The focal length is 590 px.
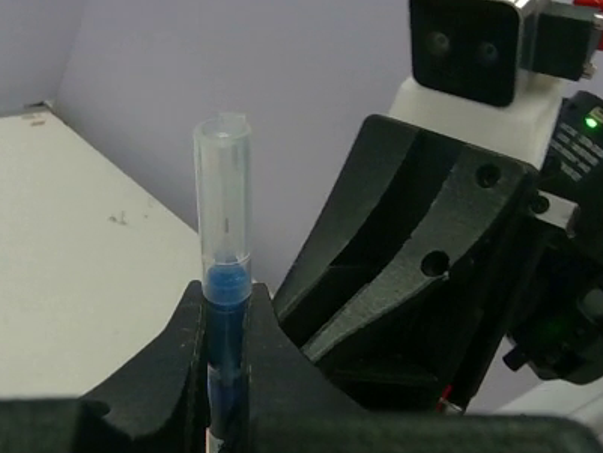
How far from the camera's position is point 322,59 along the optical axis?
774mm

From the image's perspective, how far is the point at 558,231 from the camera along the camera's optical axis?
0.195 meters

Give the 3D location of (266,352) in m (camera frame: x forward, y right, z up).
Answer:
(0.099, -0.006, -0.021)

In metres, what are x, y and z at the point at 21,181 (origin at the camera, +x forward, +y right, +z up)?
(0.753, -0.372, 0.060)

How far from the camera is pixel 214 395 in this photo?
0.137 metres

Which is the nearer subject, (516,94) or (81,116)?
(516,94)

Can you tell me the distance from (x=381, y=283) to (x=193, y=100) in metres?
0.748

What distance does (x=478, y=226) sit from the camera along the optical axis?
0.180m

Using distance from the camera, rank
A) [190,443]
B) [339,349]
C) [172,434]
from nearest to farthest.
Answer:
[172,434], [190,443], [339,349]

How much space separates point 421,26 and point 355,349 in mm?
114

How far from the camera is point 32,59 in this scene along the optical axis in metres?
0.886

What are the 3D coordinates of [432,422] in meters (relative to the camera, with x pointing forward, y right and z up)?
(0.035, 0.008, -0.011)

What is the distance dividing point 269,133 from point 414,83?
61.6cm

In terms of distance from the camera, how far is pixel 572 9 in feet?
0.625

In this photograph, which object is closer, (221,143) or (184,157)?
(221,143)

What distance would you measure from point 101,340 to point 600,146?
0.517 m

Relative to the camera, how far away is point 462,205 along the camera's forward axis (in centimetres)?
18.5

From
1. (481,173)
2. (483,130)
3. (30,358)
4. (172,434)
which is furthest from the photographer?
(30,358)

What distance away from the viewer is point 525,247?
0.201 m

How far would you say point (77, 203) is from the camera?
30.63 inches

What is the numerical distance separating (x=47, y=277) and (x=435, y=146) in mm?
559

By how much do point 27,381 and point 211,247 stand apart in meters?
0.493
